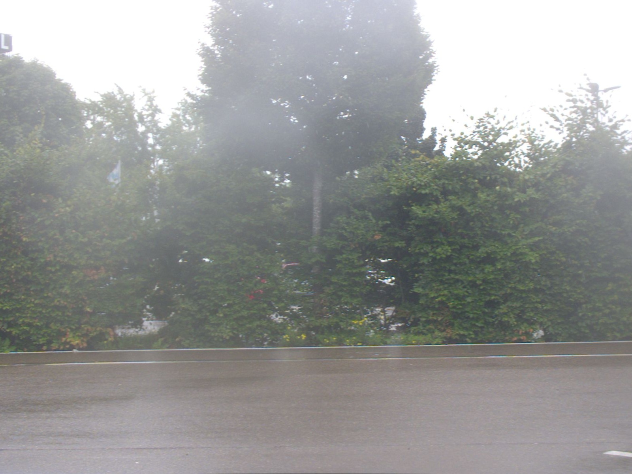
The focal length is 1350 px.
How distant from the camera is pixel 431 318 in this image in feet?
57.7

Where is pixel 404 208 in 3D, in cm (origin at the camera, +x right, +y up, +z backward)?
(117, 37, -1790)

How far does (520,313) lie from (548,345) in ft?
1.76

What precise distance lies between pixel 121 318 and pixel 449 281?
4.27 metres

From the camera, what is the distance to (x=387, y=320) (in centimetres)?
1800

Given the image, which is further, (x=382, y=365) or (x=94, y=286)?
(x=94, y=286)

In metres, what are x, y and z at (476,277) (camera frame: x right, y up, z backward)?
(2.06, -0.52, -17.42)

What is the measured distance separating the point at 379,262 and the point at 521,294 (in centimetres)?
219

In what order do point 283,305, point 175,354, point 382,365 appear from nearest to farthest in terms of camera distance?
1. point 382,365
2. point 175,354
3. point 283,305

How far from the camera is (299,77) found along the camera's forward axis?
17016 millimetres

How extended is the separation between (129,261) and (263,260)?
1.73 metres

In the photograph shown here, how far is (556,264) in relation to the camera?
57.0ft

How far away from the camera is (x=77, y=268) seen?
1751cm

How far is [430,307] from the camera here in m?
17.6

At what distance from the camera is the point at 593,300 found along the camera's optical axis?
17350 millimetres

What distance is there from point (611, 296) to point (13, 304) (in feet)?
25.2

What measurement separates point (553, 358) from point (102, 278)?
5884 millimetres

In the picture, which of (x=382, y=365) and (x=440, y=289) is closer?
(x=382, y=365)

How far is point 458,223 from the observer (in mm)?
17308

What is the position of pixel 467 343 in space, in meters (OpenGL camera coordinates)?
(1.96, -1.37, -17.55)

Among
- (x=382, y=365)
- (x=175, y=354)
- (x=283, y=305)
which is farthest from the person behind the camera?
(x=283, y=305)

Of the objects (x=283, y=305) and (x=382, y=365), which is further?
(x=283, y=305)

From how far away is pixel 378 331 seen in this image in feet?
57.5
